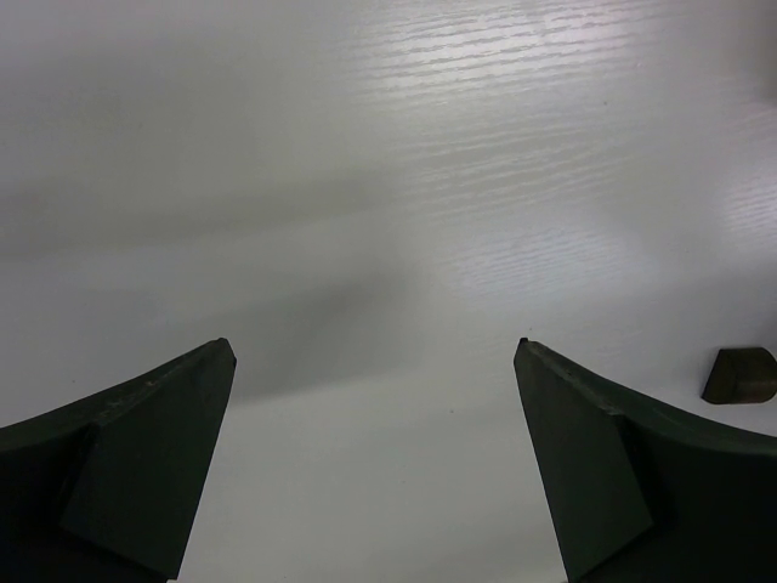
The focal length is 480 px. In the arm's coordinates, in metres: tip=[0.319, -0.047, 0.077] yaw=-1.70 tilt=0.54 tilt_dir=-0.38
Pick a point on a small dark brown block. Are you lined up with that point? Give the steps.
Small dark brown block: pixel (743, 377)
Going straight down, the gripper lands at: (354, 279)
Gap right in the picture ≈ 0.214 m
Gap up in the picture ≈ -0.067 m
Picture right, in the arm's axes = (cos(yaw), sin(yaw)) = (cos(-1.70), sin(-1.70)) = (-0.129, -0.992)
Picture up, in the arm's axes = (-sin(yaw), cos(yaw)) = (0.992, -0.129)
Move = gap right × picture right + gap up × picture up = 0.214 × (-0.129, -0.992) + (-0.067) × (0.992, -0.129) = (-0.094, -0.204) m
New position = tip + move = (0.319, -0.047) + (-0.094, -0.204) = (0.225, -0.251) m
Length of the move = √((-0.094)² + (-0.204)²) = 0.225 m
Lined up (within 0.02 m)? 0.225 ≥ 0.02, so no
